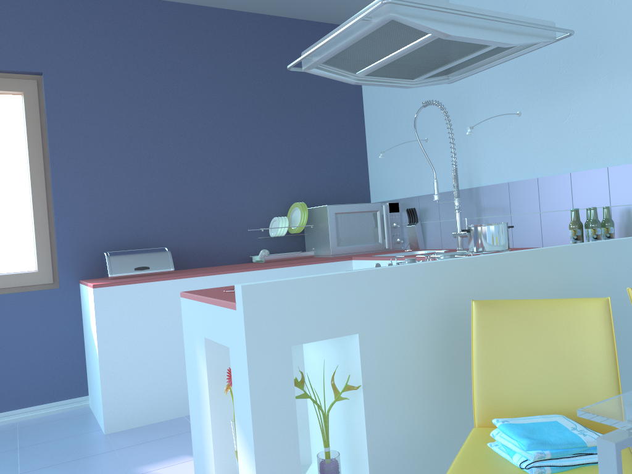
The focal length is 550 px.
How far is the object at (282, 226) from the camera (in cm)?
374.1
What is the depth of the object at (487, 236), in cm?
214.6
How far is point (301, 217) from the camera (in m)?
3.788
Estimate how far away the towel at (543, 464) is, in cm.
124.2
